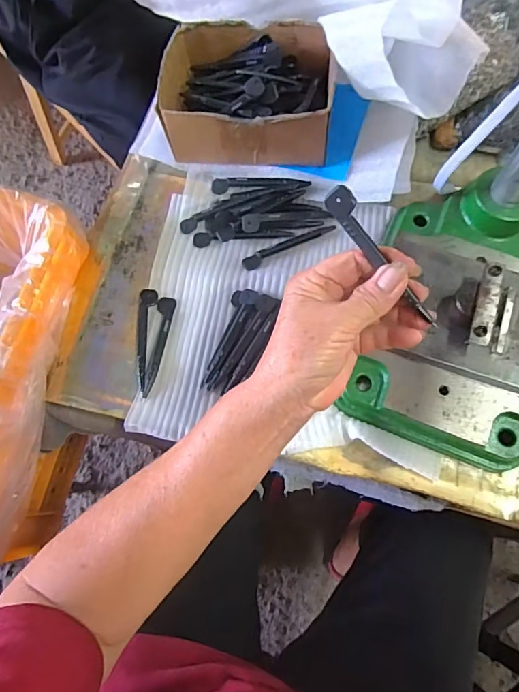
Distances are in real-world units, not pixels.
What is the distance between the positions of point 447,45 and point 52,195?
943 millimetres

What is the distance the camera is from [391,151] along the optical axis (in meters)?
0.45

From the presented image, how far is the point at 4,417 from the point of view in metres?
0.39

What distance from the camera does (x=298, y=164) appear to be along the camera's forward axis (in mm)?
476

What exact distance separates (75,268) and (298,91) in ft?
0.91

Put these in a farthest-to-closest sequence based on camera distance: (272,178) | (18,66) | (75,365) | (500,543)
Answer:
(500,543), (18,66), (272,178), (75,365)

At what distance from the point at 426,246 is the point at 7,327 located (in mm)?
369

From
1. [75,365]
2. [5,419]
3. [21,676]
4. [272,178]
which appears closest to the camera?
[21,676]

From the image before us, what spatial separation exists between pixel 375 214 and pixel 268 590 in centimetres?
68.0

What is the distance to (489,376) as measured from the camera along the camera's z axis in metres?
0.37

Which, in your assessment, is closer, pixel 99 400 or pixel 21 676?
pixel 21 676

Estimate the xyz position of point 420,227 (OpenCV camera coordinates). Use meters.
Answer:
(0.151, -0.111, 0.440)

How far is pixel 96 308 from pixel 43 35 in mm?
493

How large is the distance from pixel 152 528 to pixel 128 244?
292 millimetres

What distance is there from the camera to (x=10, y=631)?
23.9 cm

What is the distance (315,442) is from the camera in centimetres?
38.2

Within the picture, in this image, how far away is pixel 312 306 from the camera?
27.9 cm

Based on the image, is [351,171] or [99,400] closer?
[99,400]

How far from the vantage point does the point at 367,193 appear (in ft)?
1.47

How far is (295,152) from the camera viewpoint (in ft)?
1.50

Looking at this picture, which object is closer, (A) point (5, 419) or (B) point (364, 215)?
(A) point (5, 419)

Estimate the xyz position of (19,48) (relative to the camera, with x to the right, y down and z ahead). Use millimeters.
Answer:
(-359, -446, 703)

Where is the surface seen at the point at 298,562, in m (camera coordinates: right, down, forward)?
(0.071, 0.391, 0.849)
